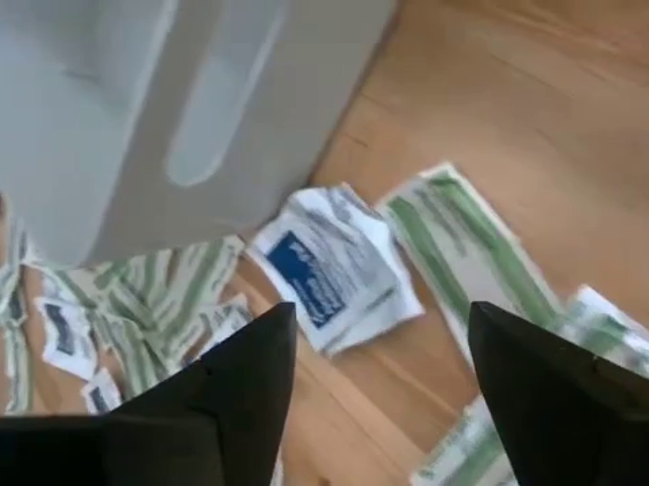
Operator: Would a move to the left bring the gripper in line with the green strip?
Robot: no
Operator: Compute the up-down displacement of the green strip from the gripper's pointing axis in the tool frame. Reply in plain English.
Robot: Shift 3 millimetres up to line up.
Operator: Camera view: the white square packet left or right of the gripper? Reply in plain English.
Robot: The answer is left.
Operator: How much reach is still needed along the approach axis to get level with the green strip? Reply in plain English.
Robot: The green strip is 34 millimetres ahead.
